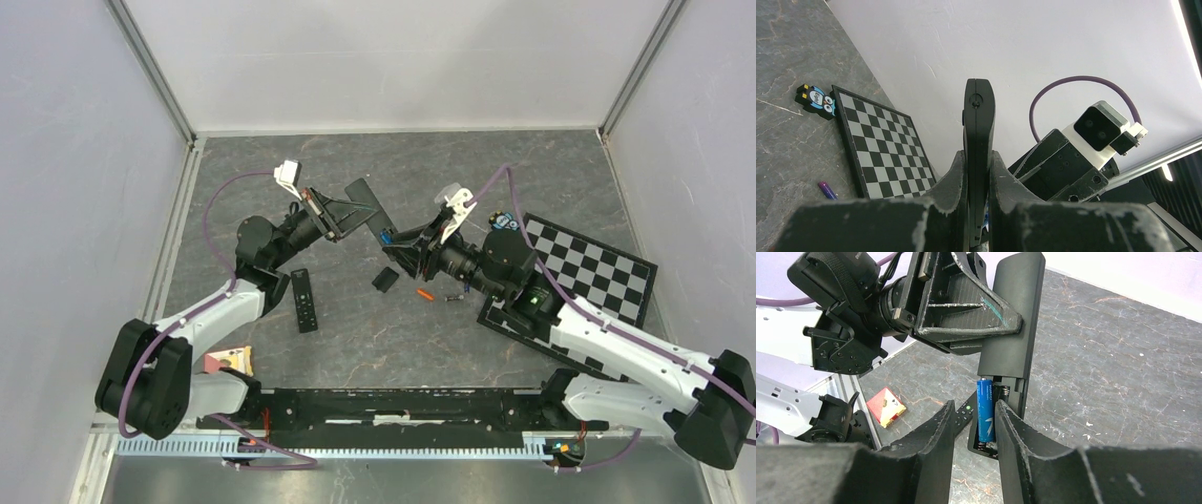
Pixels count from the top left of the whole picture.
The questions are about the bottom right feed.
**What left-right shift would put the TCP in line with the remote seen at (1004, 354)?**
Right: 20 millimeters

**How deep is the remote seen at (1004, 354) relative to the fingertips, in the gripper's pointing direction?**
30 millimeters

